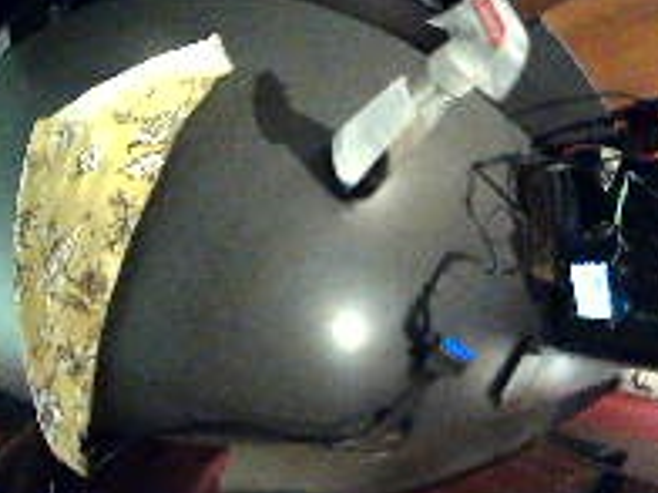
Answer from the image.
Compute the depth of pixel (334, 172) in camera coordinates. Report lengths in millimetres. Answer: 304 mm
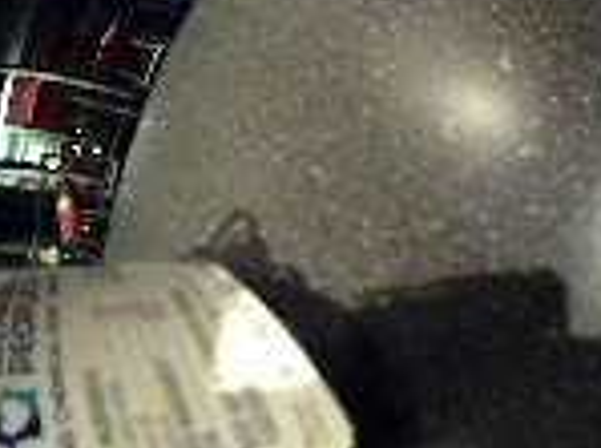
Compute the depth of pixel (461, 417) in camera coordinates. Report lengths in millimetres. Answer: 60 mm
